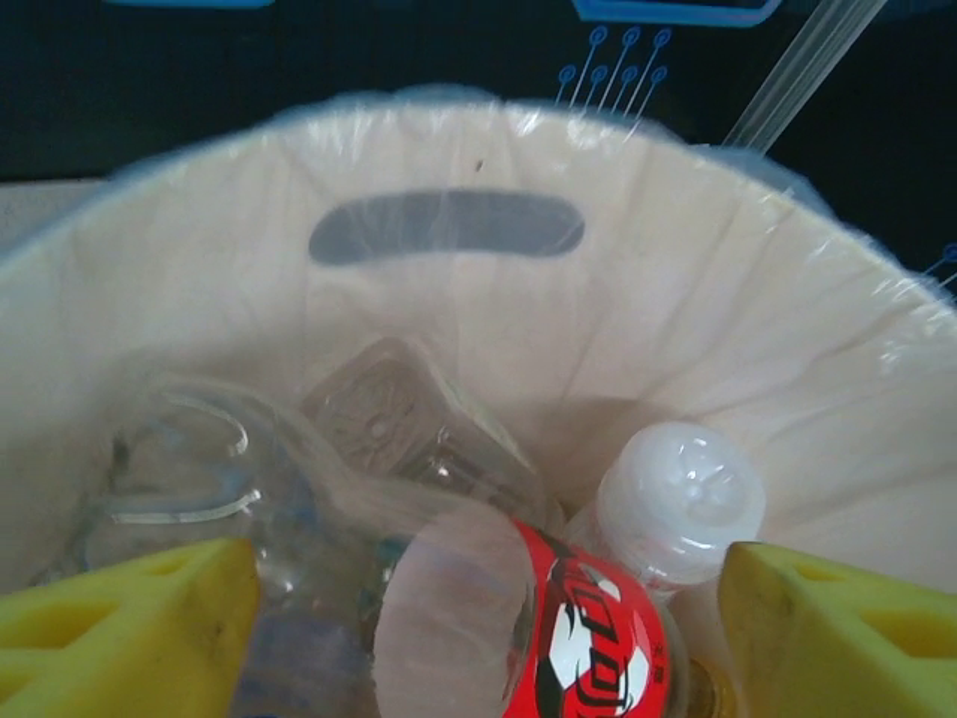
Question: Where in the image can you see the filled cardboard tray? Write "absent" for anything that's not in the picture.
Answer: absent

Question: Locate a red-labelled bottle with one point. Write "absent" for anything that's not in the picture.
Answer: column 591, row 628

